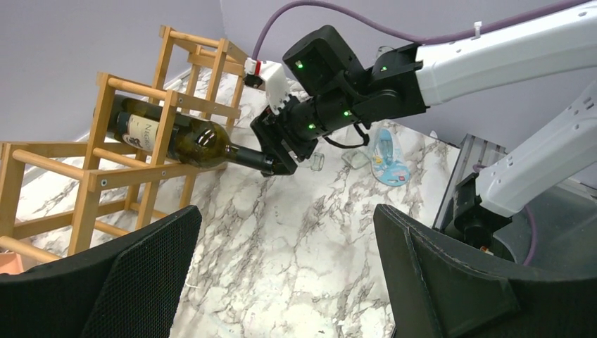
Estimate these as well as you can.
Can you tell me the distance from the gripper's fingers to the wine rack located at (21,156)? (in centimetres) Roughly 35.8 cm
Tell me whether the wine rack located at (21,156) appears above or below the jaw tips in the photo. Above
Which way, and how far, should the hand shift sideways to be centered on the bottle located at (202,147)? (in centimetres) 13.4 cm to the left
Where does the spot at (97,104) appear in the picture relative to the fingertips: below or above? Above
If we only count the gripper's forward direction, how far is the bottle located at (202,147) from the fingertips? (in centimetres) Roughly 23.2 cm
